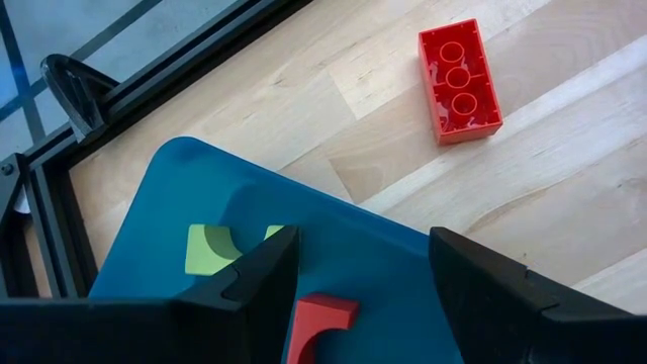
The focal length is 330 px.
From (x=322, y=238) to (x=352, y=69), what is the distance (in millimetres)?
114

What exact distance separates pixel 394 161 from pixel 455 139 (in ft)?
0.122

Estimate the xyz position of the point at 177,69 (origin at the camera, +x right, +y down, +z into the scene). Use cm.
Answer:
(-10.8, -8.4, 23.6)

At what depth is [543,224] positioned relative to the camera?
0.178 metres

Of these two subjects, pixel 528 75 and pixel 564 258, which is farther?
pixel 528 75

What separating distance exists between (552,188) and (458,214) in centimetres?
5.2

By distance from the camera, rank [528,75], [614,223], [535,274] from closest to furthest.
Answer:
[535,274]
[614,223]
[528,75]

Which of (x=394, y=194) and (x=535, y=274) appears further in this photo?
(x=394, y=194)

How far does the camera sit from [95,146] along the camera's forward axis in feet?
0.851

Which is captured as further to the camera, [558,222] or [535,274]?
[558,222]

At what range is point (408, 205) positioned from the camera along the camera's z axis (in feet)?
0.645

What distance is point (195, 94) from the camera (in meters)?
0.249

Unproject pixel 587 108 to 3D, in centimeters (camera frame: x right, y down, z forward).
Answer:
(14.7, -4.3, 18.3)

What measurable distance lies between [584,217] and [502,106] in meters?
0.075

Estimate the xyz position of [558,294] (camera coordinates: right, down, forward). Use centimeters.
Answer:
(4.4, 2.1, 6.2)

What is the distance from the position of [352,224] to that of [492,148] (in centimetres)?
9.3

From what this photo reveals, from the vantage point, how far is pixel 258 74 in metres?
0.238

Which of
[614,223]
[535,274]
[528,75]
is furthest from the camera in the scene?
[528,75]

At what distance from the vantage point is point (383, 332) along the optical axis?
0.610 ft

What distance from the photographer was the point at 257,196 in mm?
217

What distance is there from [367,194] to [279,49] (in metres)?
0.124

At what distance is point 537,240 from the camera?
0.177 m

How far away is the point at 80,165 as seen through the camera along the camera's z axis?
0.864 feet
